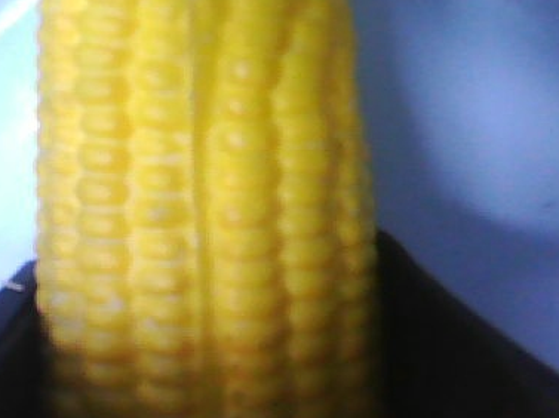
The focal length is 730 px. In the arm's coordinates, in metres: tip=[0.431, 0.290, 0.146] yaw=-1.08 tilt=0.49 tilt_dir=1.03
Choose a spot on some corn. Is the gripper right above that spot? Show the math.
Corn: pixel (208, 292)
Going straight down, the gripper lands at: (220, 309)
Error right in the image: about 0.007 m
Error up in the image: about 0.009 m
Image right, in the arm's axes = (cos(yaw), sin(yaw)) = (cos(-1.08), sin(-1.08)) = (0.471, -0.882)
Image up, in the arm's axes = (-sin(yaw), cos(yaw)) = (0.882, 0.471)
Move = error right * image right + error up * image up = 0.007 * (0.471, -0.882) + 0.009 * (0.882, 0.471) = (0.011, -0.002) m
New position = tip + move = (0.431, 0.290) + (0.011, -0.002) = (0.442, 0.288) m
Length of the move = sqrt(0.011^2 + (-0.002)^2) = 0.011 m
Lined up (within 0.02 m)? 0.011 < 0.02, so yes
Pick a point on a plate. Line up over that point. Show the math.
Plate: pixel (521, 28)
Going straight down, the gripper lands at: (220, 309)
Error right in the image: about 0.047 m
Error up in the image: about 0.044 m
Image right, in the arm's axes = (cos(yaw), sin(yaw)) = (cos(-1.08), sin(-1.08)) = (0.471, -0.882)
Image up, in the arm's axes = (-sin(yaw), cos(yaw)) = (0.882, 0.471)
Move = error right * image right + error up * image up = 0.047 * (0.471, -0.882) + 0.044 * (0.882, 0.471) = (0.061, -0.021) m
New position = tip + move = (0.431, 0.290) + (0.061, -0.021) = (0.492, 0.269) m
Length of the move = sqrt(0.061^2 + (-0.021)^2) = 0.065 m
Lined up already (within 0.02 m)? 0.065 >= 0.02, so no
